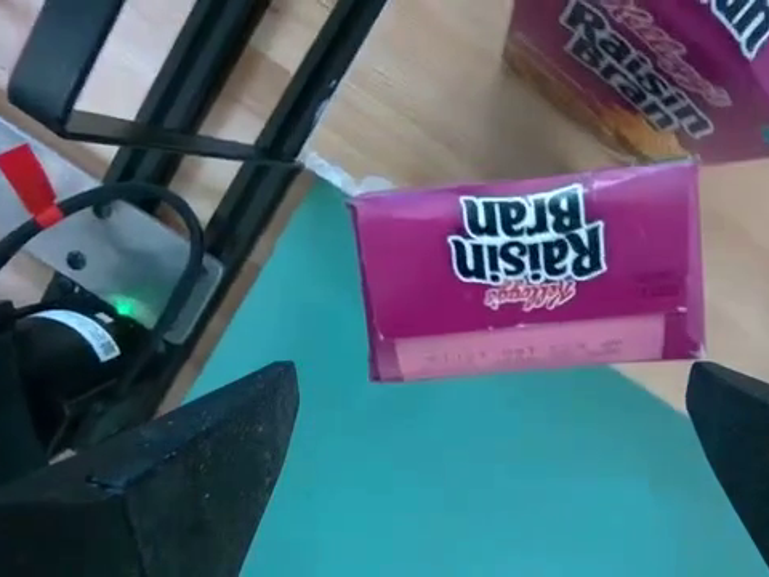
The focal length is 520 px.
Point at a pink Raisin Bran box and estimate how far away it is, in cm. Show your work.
Location: (531, 273)
Opposite edges: (364, 285), (699, 259)
Span in the image = √((699 − 364)² + (285 − 259)²) = 336 px
Real span ≈ 6.7 cm
Distance = focal length × real span / span in the image = 520 × 6.7 / 336 = 10.4 cm
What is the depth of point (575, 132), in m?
0.22
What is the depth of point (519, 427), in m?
0.29
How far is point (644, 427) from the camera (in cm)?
28.9
